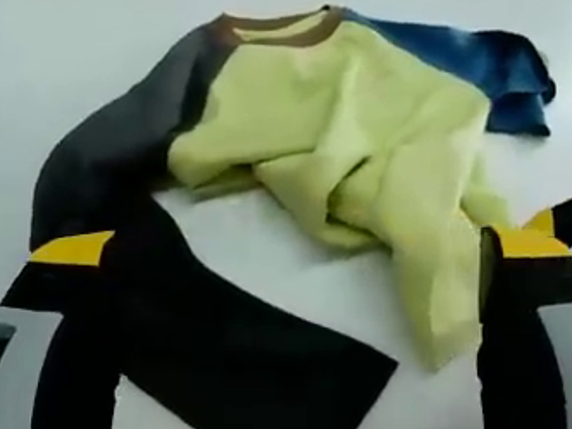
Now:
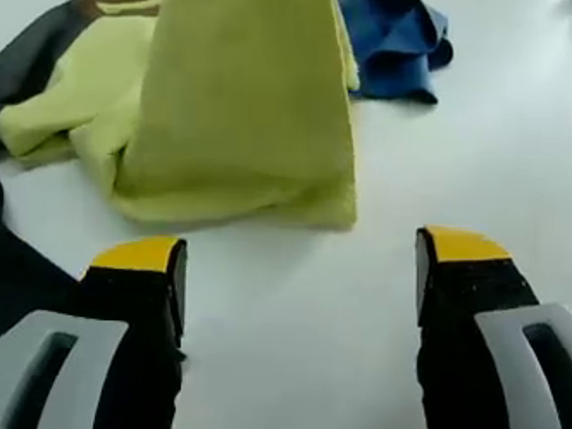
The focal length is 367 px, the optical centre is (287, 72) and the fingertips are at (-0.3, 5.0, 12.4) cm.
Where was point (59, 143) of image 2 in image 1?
[236, 175]
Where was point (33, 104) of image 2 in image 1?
[203, 134]
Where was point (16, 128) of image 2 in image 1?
[194, 161]
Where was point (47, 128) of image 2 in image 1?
[227, 161]
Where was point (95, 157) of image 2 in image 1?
[313, 193]
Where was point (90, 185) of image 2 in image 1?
[282, 216]
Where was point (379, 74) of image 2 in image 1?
[503, 111]
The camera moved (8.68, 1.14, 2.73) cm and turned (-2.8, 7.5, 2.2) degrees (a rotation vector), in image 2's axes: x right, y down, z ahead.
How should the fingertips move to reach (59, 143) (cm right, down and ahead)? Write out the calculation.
In image 1: (236, 175)
Lens distortion: too large to triangulate
Depth by eye ≈ 19.7 cm
Right of the camera ≈ -14.5 cm
Down from the camera ≈ 4.5 cm
From the fingertips = (right, down, depth) - fingertips = (-14.5, 4.5, 19.7) - (-0.3, 5.0, 12.4) = (-14.2, -0.5, 7.3) cm
Between the fingers? no
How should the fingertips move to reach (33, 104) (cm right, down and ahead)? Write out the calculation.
In image 1: (203, 134)
Lens distortion: too large to triangulate
Depth by eye ≈ 20.4 cm
Right of the camera ≈ -17.2 cm
Down from the camera ≈ 2.1 cm
From the fingertips = (right, down, depth) - fingertips = (-17.2, 2.1, 20.4) - (-0.3, 5.0, 12.4) = (-16.9, -2.9, 8.0) cm
Between the fingers? no
